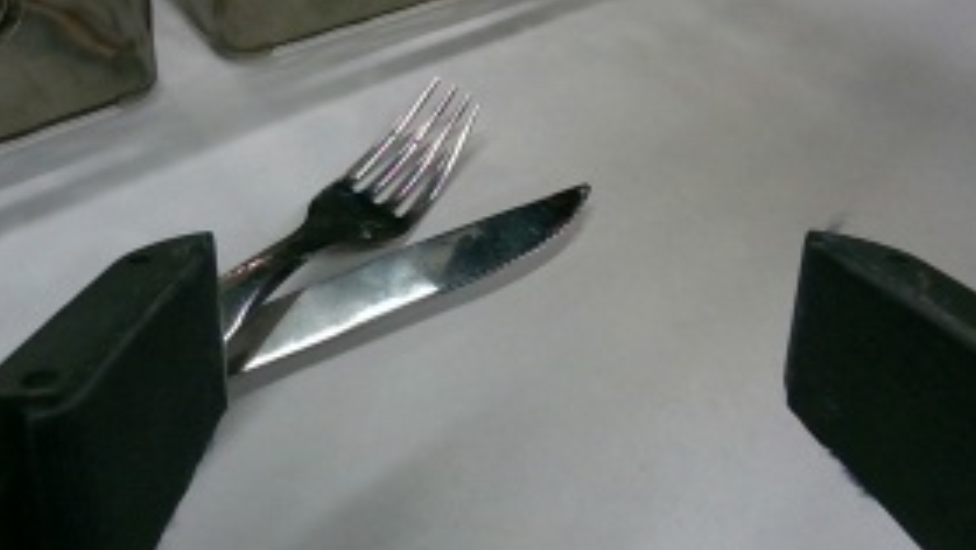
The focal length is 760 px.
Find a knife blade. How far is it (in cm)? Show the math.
Location: (446, 264)
Edges: (397, 248), (419, 303)
Span in pixels = √((419 − 397)² + (303 − 248)²) = 59 px
Physical span ≈ 1.5 cm
Depth = focal length × physical span / span in pixels = 760 × 1.5 / 59 = 19.3 cm
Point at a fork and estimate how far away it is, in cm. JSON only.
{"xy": [372, 204], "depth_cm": 19.3}
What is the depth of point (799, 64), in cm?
28.6
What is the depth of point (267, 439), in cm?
14.9
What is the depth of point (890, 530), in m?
0.163
